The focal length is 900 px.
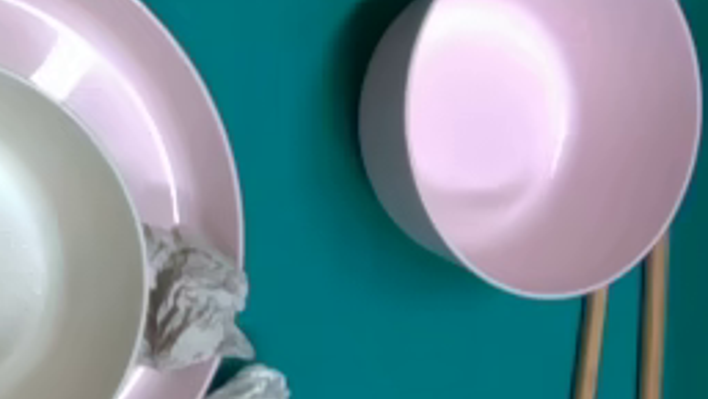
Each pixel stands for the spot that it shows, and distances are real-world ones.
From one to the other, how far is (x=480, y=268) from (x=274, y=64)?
0.098 m

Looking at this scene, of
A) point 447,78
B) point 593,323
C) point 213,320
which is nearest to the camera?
point 213,320

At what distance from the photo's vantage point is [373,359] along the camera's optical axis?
331 millimetres

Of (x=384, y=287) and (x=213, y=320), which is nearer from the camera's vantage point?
(x=213, y=320)

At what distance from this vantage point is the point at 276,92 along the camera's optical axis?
30.8 cm

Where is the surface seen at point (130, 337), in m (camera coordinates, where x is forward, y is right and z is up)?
(0.234, -0.060, -0.037)

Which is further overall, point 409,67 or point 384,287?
point 384,287

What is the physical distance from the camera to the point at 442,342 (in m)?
0.347

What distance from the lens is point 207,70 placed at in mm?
295

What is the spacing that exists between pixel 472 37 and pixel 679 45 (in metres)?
0.065

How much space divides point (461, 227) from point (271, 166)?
0.078 m

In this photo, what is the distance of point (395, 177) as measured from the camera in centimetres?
29.6

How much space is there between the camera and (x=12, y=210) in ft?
0.843

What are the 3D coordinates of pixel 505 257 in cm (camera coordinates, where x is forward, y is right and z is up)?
(34.1, 5.2, -2.1)

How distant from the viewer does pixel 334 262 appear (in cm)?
32.1

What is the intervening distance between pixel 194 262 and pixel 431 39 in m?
0.127

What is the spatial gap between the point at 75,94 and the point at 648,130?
0.201 meters

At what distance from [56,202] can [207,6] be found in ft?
0.272

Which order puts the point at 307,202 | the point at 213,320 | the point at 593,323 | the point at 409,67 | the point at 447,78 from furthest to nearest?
the point at 593,323 > the point at 447,78 > the point at 307,202 > the point at 409,67 > the point at 213,320

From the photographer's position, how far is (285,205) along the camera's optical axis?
311 mm

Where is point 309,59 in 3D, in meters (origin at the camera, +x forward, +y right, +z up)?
(0.314, -0.016, 0.047)

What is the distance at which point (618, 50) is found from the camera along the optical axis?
341 mm
